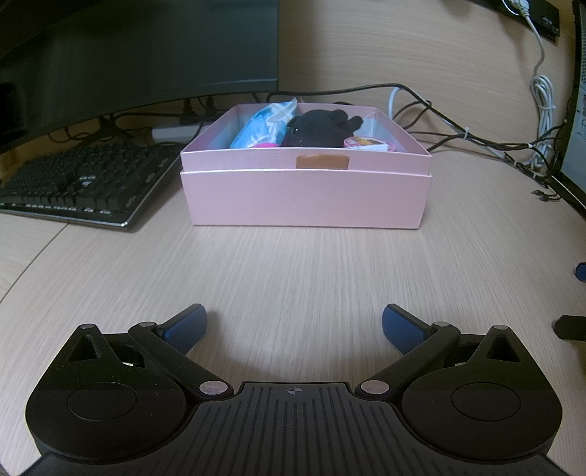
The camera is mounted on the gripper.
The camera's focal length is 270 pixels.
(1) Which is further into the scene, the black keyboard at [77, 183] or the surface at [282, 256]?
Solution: The black keyboard at [77, 183].
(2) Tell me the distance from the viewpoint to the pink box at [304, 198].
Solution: 20 cm.
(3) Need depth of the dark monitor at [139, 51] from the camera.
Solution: 27 cm.
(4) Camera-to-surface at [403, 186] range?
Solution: 19 cm.
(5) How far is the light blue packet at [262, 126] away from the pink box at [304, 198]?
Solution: 11 cm.
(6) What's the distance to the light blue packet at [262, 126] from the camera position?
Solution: 26 cm.
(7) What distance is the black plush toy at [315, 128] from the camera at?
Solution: 26 cm.
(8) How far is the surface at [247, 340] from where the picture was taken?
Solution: 14 cm.
